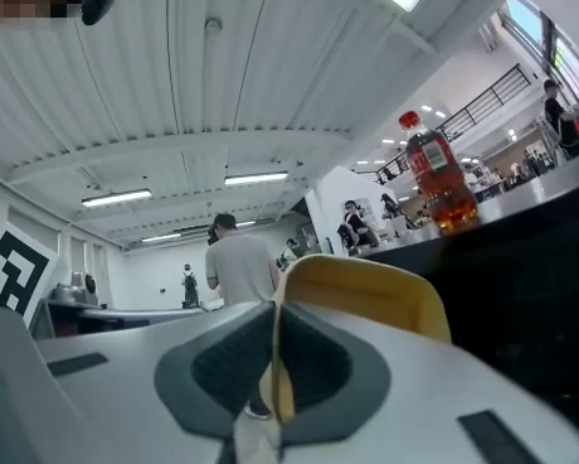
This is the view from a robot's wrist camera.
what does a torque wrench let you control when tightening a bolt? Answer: The torque applied to it.
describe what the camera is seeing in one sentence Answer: A wide-angle view past a gripper with a yellow curved object at its jaws, in a white-ceilinged indoor space with several people in the background and a bottle on a dark counter to the right.
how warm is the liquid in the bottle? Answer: Can't tell its temperature from a photo.
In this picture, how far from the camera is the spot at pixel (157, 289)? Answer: 4.44 m
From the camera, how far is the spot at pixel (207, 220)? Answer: 4.67 m
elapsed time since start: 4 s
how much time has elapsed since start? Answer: 4 s
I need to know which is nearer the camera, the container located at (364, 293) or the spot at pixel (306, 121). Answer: The container located at (364, 293)
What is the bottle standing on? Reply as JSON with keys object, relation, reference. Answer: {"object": "bottle", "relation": "on", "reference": "counter"}
